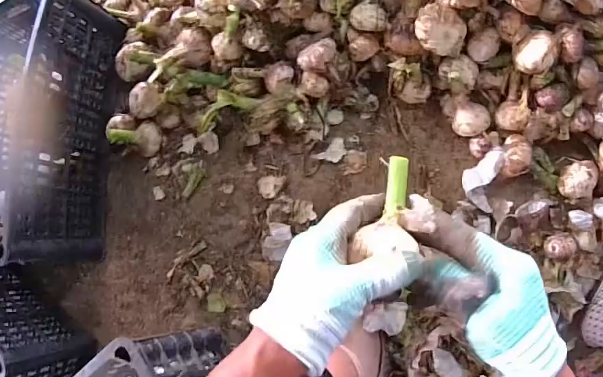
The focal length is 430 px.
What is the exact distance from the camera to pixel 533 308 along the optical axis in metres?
0.229

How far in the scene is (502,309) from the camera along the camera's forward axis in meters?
0.234

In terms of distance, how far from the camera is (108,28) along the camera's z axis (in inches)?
26.58

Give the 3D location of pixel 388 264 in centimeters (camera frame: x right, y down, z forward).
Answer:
(5.3, 4.7, 25.5)

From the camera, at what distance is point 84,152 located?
65.1 centimetres

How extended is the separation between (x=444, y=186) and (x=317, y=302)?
0.388 metres

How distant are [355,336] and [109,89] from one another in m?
0.582

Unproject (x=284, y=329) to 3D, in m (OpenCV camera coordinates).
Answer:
(-0.011, 0.081, 0.236)

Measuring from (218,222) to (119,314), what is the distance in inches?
9.79

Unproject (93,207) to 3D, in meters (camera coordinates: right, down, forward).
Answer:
(-0.357, 0.025, 0.667)

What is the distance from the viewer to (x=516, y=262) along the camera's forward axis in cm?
24.1

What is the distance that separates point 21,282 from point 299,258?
70.7cm

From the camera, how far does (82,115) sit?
64.4 centimetres

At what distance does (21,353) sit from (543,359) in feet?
2.114

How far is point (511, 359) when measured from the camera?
0.743ft

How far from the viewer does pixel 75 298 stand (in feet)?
2.252

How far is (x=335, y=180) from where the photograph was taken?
2.009ft
